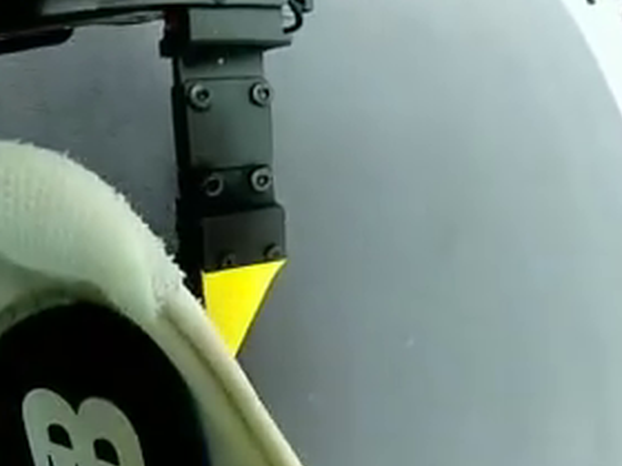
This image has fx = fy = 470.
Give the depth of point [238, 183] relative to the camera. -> 10.7 centimeters
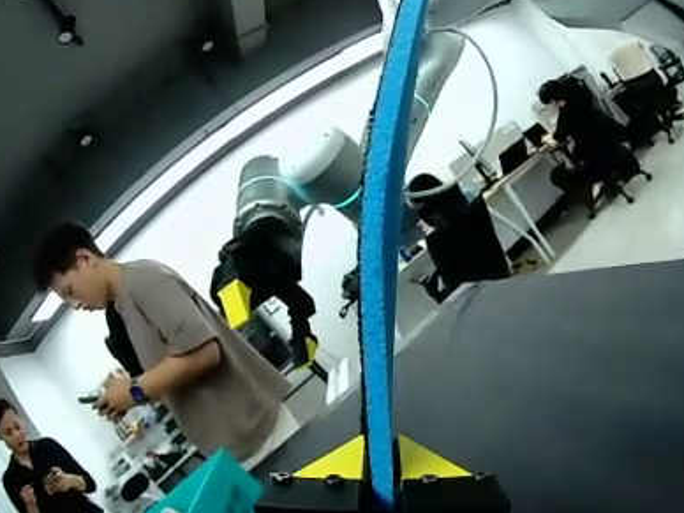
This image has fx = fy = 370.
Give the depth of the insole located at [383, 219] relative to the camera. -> 8.2 centimeters
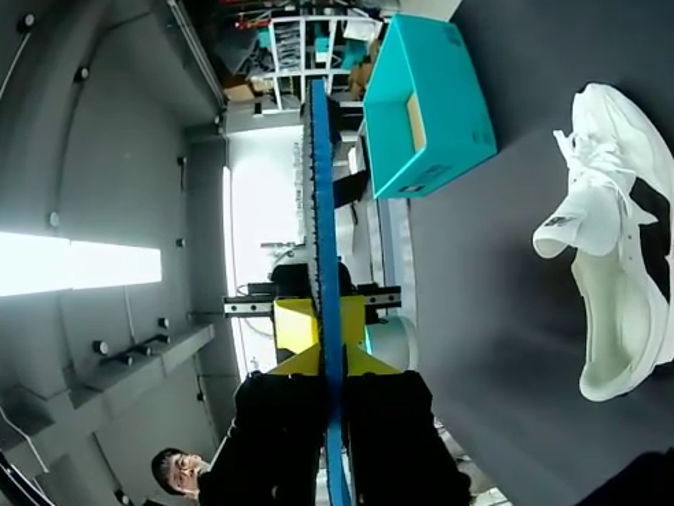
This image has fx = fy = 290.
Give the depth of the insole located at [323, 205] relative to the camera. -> 7.9 centimeters
